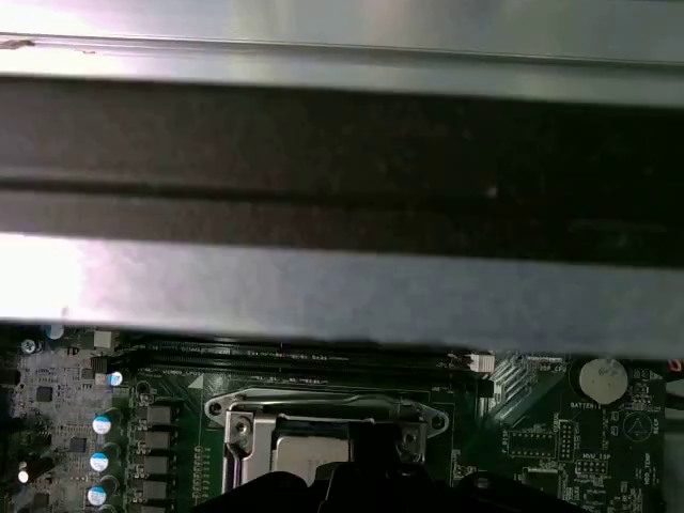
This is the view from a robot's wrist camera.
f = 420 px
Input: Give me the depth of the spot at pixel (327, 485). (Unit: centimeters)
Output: 12.7
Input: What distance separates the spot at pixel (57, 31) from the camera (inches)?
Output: 8.3
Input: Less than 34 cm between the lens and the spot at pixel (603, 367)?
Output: Yes
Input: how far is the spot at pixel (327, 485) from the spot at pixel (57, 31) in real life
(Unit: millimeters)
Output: 247
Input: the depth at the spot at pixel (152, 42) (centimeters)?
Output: 21.1
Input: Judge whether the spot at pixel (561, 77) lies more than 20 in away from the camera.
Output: No
